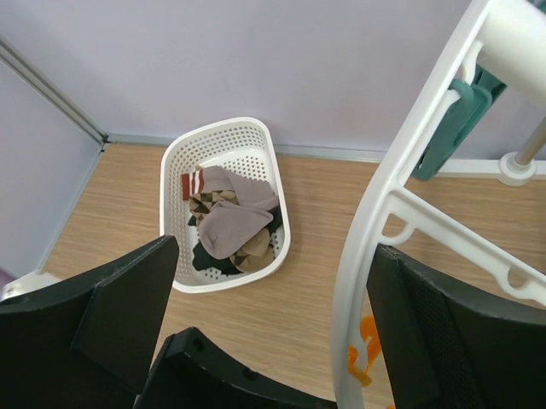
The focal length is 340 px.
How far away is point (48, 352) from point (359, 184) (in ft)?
2.112

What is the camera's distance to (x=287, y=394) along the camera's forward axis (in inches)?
6.70

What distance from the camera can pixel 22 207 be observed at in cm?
77.7

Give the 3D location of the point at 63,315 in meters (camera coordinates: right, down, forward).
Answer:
(-0.045, 0.024, 0.070)

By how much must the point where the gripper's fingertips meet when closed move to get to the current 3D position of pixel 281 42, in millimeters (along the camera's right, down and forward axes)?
(13, -273, 373)

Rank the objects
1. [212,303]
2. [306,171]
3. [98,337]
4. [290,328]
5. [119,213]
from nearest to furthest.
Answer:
[98,337]
[290,328]
[212,303]
[306,171]
[119,213]

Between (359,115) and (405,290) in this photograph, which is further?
(359,115)

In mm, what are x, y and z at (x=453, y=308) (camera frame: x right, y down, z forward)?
(41, 24, 77)

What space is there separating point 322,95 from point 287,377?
19.27 inches

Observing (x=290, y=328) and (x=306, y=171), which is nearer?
(x=290, y=328)

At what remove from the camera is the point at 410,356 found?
0.098m

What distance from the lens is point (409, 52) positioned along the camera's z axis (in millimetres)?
481

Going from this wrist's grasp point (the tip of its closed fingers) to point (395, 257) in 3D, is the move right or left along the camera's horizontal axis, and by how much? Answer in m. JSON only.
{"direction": "right", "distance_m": 0.045}

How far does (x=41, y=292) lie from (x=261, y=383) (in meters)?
0.124

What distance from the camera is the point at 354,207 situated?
0.649 m

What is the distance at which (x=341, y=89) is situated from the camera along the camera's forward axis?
0.577 meters

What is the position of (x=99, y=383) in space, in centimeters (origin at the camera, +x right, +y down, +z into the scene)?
(-4.5, 4.6, 8.5)

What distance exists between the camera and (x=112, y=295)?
0.296ft

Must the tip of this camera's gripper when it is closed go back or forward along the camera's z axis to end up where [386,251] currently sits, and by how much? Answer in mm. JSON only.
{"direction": "back", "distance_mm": 26}

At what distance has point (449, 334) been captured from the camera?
0.077m

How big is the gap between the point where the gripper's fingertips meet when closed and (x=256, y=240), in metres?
0.457

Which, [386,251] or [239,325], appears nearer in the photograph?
[386,251]

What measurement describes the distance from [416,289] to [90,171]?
0.946 meters

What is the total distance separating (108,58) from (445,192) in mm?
702

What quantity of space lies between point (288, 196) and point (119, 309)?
607 millimetres

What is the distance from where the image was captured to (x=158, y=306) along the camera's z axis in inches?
4.96

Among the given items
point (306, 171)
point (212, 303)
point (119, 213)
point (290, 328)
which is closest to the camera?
point (290, 328)
